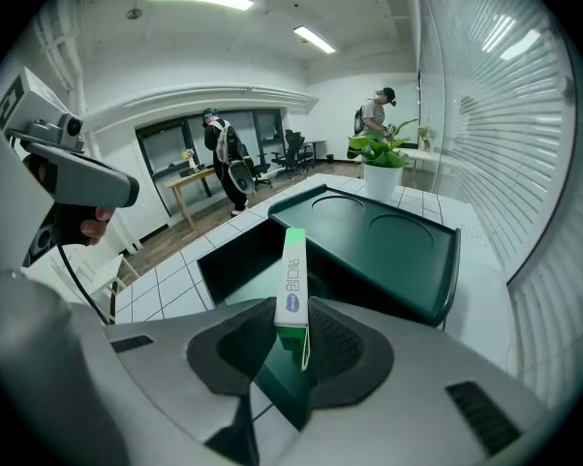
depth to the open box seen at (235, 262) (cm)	21.6
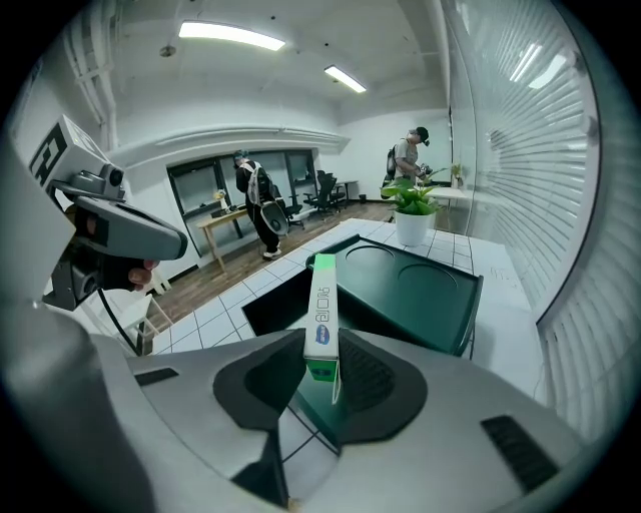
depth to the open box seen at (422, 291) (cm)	17.0
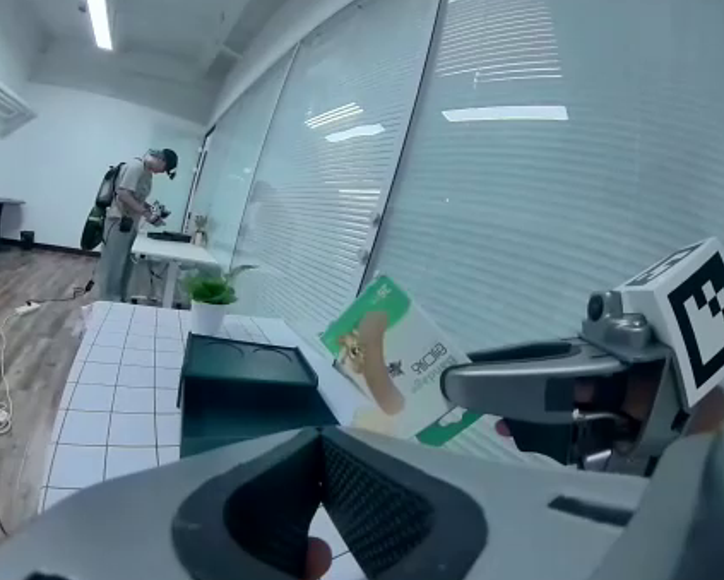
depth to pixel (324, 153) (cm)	94.6
